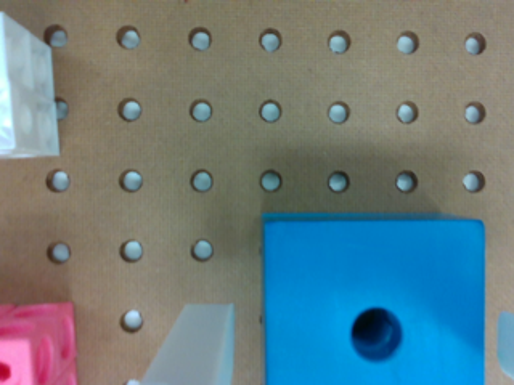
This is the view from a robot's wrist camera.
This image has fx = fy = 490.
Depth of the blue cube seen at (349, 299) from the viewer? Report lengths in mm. 146 mm
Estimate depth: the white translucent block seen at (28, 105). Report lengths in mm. 146 mm
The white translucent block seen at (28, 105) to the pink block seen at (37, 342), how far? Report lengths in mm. 69 mm
